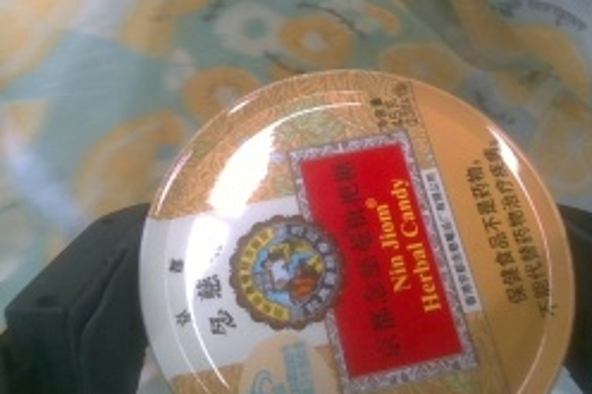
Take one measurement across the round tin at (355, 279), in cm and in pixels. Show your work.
Actual span: about 5.9 cm
Edges: (142, 279), (571, 279)
Span in pixels = 571 - 142 = 429 px
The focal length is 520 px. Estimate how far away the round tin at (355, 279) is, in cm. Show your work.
Depth = focal length * actual span / span in pixels = 520 * 5.9 / 429 = 7.2 cm
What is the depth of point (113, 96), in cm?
27.9
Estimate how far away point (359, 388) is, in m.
0.066
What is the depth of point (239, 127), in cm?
7.5
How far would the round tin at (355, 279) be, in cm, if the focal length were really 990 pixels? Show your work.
Depth = focal length * actual span / span in pixels = 990 * 5.9 / 429 = 13.6 cm
